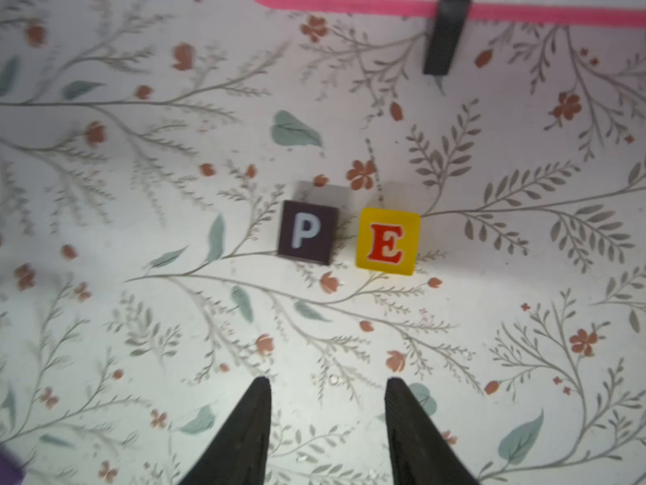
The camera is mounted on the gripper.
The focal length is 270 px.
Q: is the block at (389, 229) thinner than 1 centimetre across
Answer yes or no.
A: No.
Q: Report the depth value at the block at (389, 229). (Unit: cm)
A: 13.4 centimetres.
